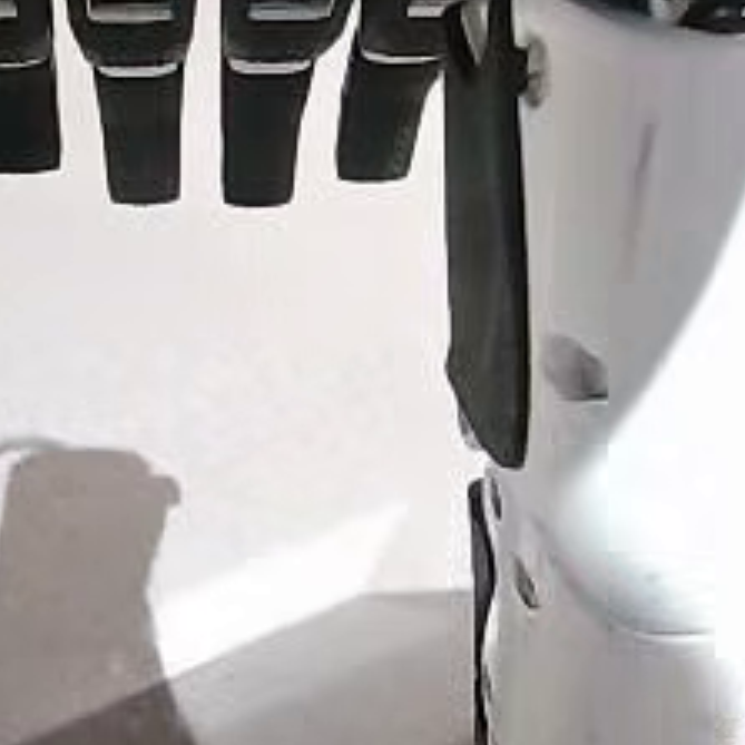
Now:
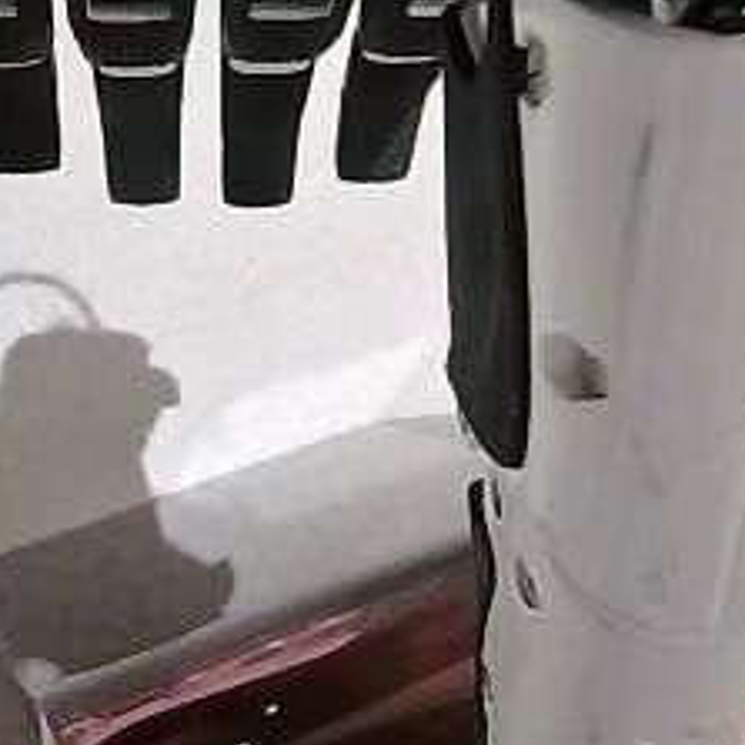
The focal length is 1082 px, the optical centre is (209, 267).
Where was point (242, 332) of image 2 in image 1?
[219, 511]
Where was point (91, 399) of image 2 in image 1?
[69, 589]
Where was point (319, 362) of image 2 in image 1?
[298, 537]
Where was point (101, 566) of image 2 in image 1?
out of view
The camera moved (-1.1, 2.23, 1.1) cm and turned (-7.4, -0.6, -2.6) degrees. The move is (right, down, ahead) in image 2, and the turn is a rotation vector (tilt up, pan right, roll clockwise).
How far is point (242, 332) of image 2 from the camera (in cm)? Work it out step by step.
Match in image 1: (219, 511)
Lens distortion: small
With the camera's turn undone = (219, 511) rotated by (7.4, 0.6, 2.6) degrees = (222, 368)
Parallax in y = 368 − 332 = 36 px
Pixels from centre = 368 − 267 = 101 px
Depth = (focal length × move down − pixels from centre × move ahead) / parallax = (1082 × 2.23 − 101 × 1.1) / 36 = (2412.86 − 111.1) / 36 = 2301.76 / 36 = 63.9 cm
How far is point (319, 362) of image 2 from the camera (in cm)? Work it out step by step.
Match in image 1: (298, 537)
Lens distortion: small
With the camera's turn undone = (298, 537) rotated by (7.4, 0.6, 2.6) degrees = (298, 397)
Parallax in y = 397 − 362 = 35 px
Pixels from centre = 397 − 267 = 130 px
Depth = (focal length × move down − pixels from centre × move ahead) / parallax = (1082 × 2.23 − 130 × 1.1) / 35 = (2412.86 − 143) / 35 = 2269.86 / 35 = 64.9 cm
